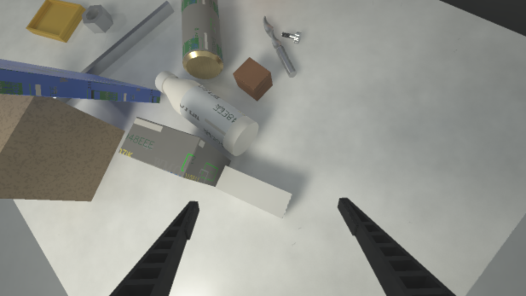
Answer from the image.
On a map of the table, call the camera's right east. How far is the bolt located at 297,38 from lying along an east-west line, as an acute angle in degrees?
25°
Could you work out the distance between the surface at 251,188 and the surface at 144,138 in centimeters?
11.5 cm
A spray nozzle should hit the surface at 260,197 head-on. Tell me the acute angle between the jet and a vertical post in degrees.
0°
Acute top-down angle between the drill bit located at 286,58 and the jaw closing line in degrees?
70°
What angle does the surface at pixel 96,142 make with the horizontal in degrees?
90°
